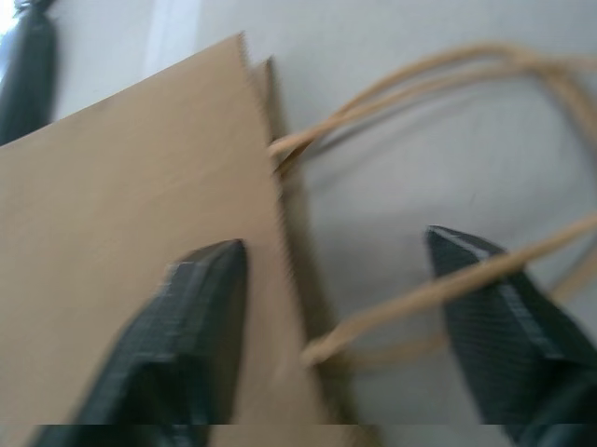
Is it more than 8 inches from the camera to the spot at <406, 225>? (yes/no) No.
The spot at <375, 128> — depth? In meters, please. About 0.122 meters.
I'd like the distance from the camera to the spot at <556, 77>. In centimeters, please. I'd say 9.9 centimeters.
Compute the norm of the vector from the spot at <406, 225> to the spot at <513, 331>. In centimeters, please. About 4.9 centimeters, straight-line.
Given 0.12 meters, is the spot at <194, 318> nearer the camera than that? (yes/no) Yes.
